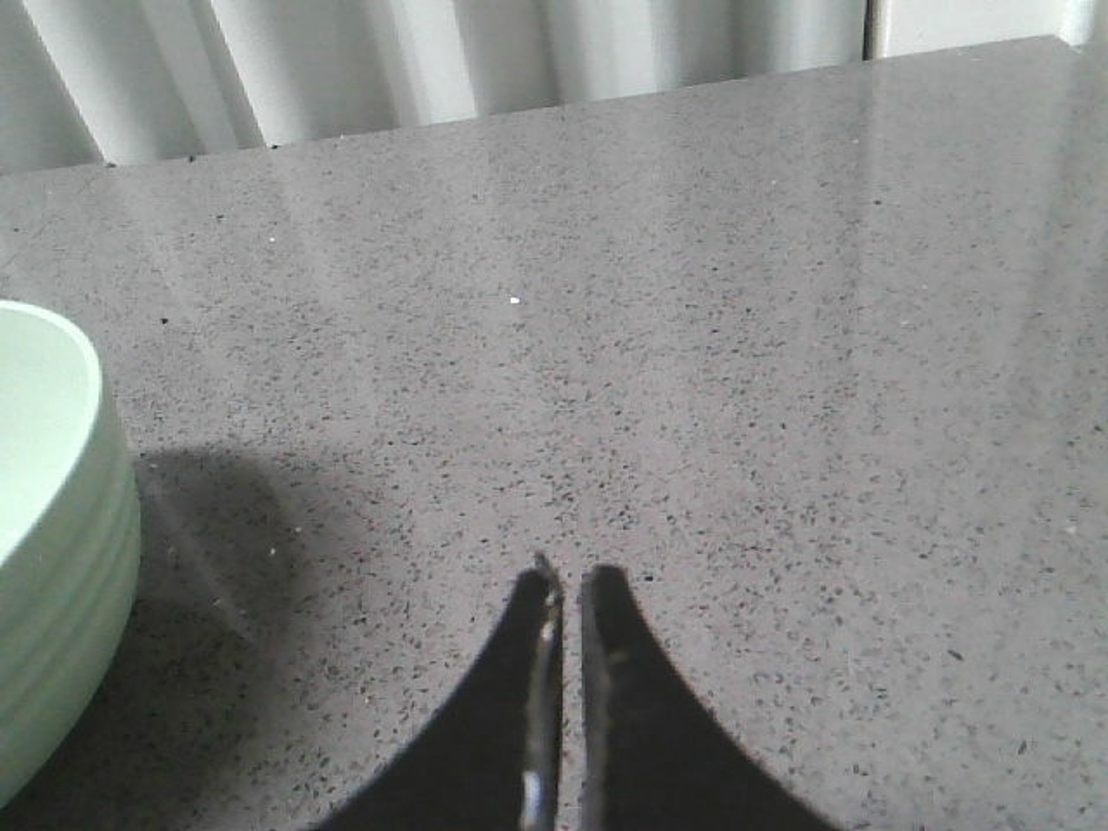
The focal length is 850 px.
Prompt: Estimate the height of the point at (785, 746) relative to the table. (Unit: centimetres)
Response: It's 0.0 cm up.

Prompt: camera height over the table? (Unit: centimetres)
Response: It's 21.6 cm up.

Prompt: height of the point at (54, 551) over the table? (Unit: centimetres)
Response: It's 8.6 cm up.

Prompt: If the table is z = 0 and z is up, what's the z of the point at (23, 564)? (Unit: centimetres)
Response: Its height is 9.1 cm.

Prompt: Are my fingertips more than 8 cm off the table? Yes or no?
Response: yes

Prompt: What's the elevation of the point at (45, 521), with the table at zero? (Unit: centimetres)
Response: Its height is 9.4 cm.

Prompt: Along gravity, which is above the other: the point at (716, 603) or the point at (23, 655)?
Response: It's the point at (23, 655).

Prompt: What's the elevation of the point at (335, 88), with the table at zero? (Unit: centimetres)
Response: It's 2.8 cm up.

